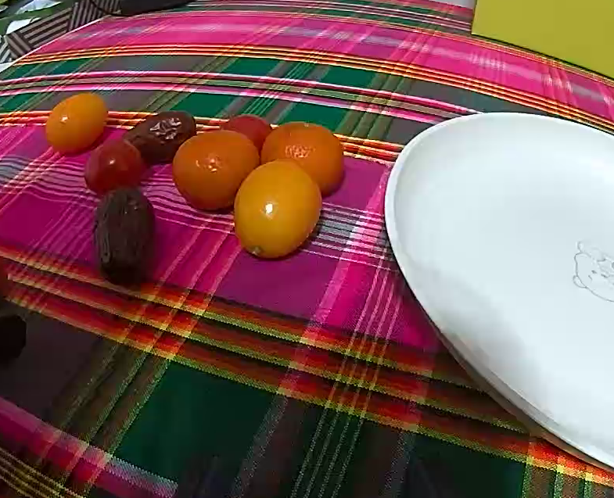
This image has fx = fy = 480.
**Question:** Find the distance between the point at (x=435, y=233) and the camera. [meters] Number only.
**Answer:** 0.180

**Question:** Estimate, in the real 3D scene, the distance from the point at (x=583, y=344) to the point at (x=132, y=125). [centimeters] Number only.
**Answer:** 26.7

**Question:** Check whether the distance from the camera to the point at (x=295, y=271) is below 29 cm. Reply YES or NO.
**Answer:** YES

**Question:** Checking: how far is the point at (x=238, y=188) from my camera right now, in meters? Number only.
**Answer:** 0.181

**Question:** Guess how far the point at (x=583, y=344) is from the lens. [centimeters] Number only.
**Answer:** 14.5

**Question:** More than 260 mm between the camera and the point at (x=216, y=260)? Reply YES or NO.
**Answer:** NO

